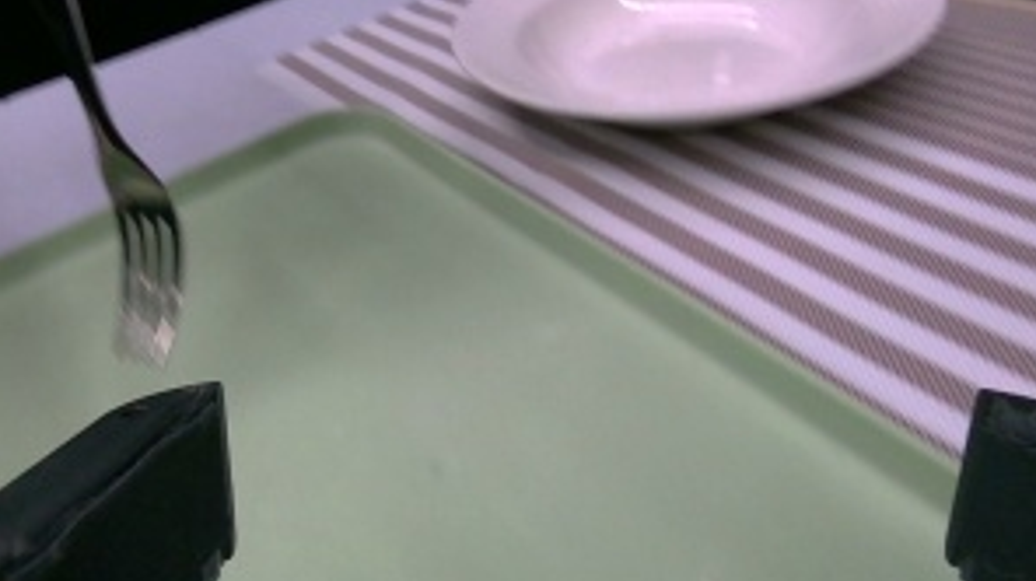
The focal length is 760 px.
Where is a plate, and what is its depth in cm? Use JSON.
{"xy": [652, 29], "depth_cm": 38.7}
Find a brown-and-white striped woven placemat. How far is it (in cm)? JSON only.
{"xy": [971, 229], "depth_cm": 25.6}
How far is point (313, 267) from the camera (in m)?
0.292
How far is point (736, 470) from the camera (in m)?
0.199
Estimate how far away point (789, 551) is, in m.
0.181
